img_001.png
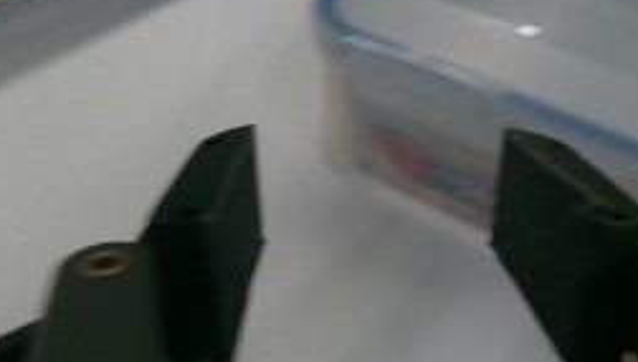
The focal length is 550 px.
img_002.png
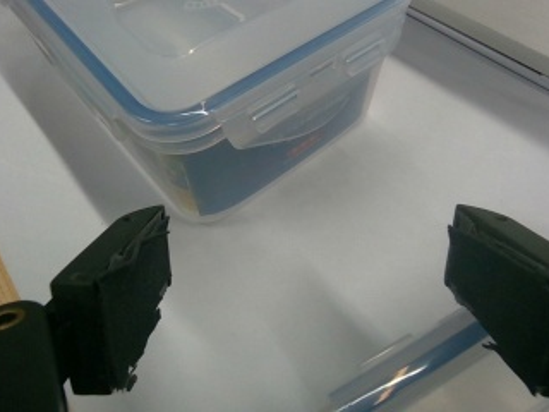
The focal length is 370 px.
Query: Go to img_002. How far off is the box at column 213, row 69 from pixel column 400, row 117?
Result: 107 mm
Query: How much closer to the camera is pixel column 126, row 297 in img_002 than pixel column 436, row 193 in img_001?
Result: 116 mm
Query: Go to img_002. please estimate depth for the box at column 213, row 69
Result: 138 mm
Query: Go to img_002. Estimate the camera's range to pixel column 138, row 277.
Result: 76 mm
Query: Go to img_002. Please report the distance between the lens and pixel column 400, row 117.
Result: 197 mm
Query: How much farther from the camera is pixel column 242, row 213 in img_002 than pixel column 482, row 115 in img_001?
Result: 26 mm
